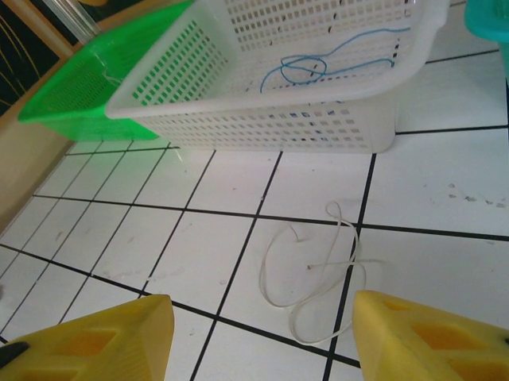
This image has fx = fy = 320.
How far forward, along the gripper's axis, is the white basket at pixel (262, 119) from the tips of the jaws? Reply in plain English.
The forward distance from the fingertips along the tool axis to the white basket at pixel (262, 119) is 8.1 in.
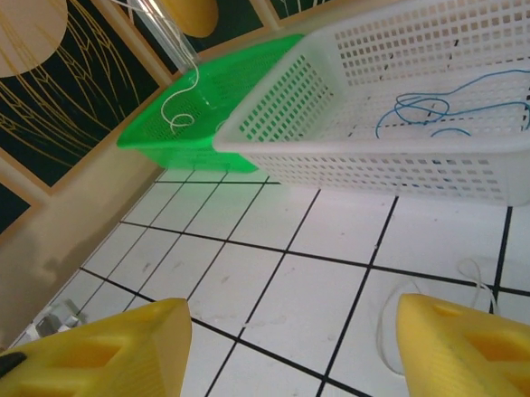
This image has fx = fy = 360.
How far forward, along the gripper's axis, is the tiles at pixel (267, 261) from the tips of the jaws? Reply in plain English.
The forward distance from the fingertips along the tool axis to the tiles at pixel (267, 261) is 9.5 in.
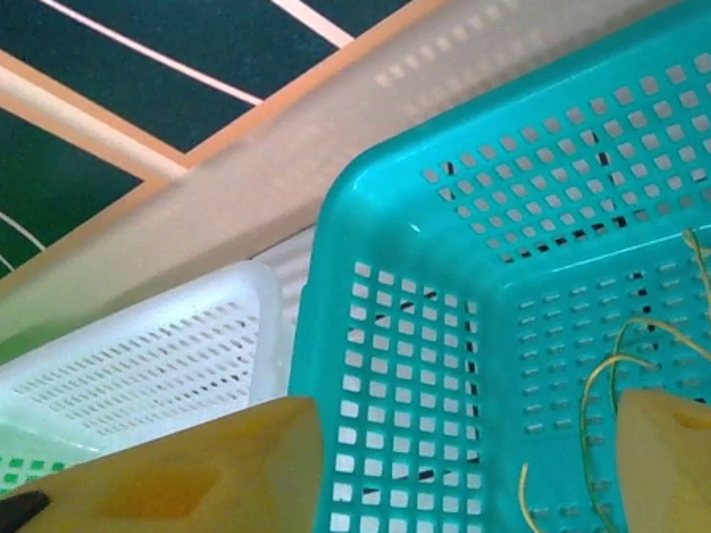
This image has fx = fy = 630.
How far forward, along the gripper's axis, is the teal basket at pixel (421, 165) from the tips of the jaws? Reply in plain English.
The forward distance from the fingertips along the tool axis to the teal basket at pixel (421, 165) is 7.5 in.
